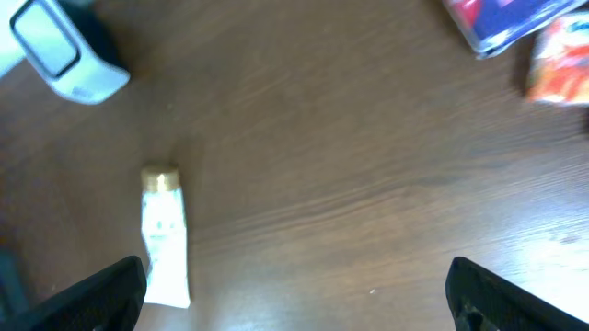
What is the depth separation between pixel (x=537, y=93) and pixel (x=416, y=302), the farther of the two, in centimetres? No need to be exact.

7 centimetres

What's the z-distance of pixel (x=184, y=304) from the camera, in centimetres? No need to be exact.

45 centimetres

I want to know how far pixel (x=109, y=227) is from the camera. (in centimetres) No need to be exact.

49 centimetres

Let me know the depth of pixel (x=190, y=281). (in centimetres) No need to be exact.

45 centimetres

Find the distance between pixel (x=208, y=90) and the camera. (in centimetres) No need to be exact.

40 centimetres

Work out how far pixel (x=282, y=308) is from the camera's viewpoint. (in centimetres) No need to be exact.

40 centimetres

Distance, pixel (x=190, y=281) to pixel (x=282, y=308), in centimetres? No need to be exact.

15 centimetres

